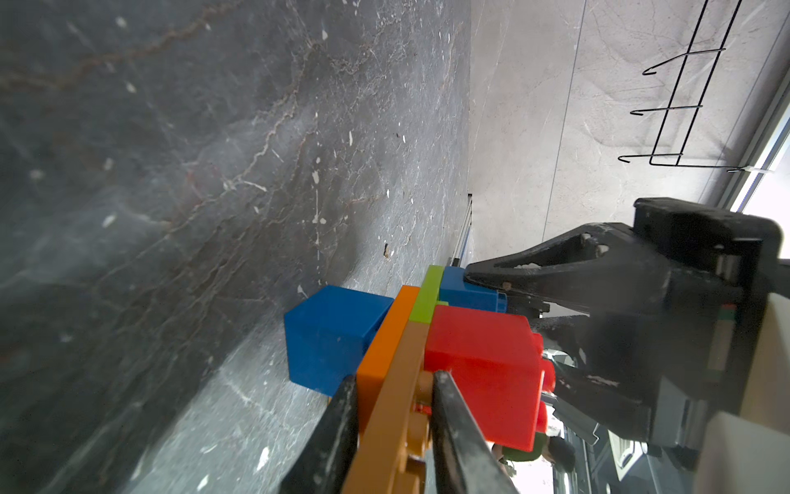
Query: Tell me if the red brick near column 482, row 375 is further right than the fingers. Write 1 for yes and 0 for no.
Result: 1
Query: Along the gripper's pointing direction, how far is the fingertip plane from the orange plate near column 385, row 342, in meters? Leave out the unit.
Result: 0.006
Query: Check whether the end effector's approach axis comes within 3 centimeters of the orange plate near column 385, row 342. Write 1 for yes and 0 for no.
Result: 1
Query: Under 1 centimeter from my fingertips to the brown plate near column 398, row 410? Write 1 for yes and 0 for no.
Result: 0
